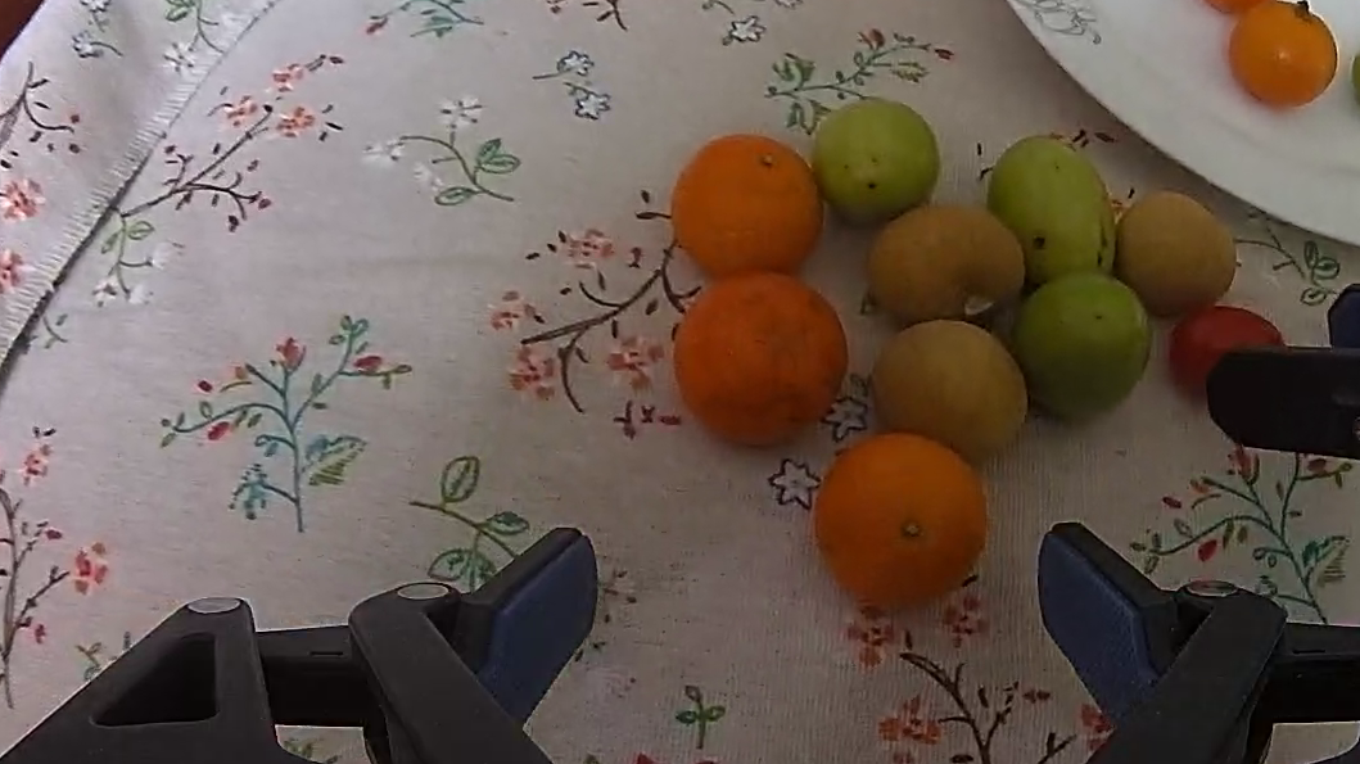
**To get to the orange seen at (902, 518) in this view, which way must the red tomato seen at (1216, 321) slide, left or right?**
Left.

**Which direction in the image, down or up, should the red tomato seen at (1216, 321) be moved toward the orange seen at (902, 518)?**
Down.

